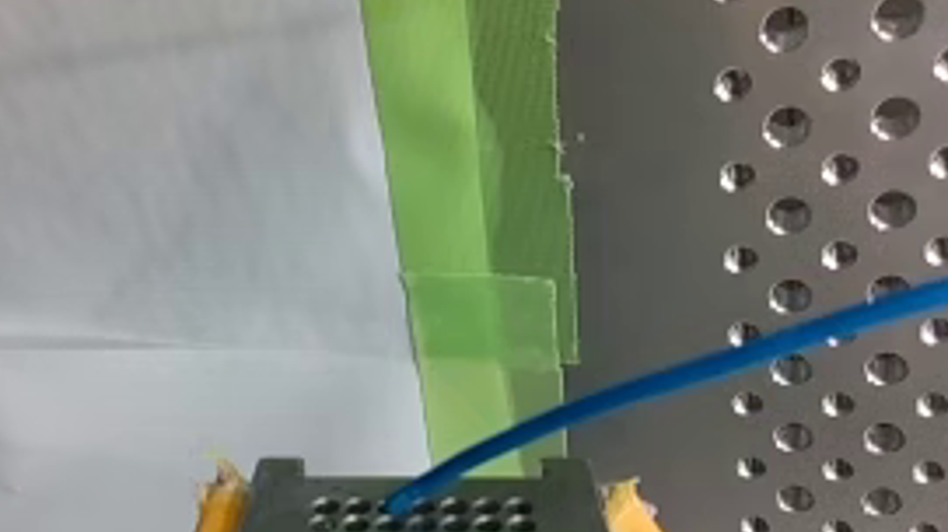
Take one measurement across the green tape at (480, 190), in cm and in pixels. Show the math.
Actual size ~ 4.0 cm
Edges: (392, 193), (559, 168)
Size in the image = sqrt((559 - 392)**2 + (193 - 168)**2) = 169 px
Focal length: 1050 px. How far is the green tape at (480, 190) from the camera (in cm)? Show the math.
Depth = focal length * actual size / size in the image = 1050 * 4.0 / 169 = 24.9 cm
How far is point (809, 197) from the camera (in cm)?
22.4
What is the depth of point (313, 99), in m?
0.248
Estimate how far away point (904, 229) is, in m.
0.222
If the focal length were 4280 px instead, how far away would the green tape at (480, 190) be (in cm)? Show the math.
Depth = focal length * actual size / size in the image = 4280 * 4.0 / 169 = 101.3 cm
